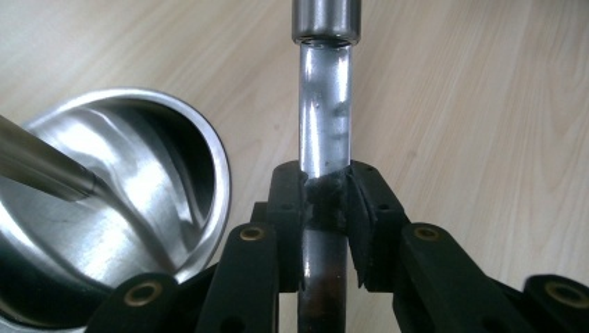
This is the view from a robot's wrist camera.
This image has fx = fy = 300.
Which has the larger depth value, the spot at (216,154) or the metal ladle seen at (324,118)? the spot at (216,154)
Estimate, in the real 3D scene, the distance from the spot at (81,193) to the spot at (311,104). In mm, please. about 132 mm
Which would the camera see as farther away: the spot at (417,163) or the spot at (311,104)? the spot at (417,163)
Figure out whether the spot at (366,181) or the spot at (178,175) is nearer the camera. the spot at (366,181)
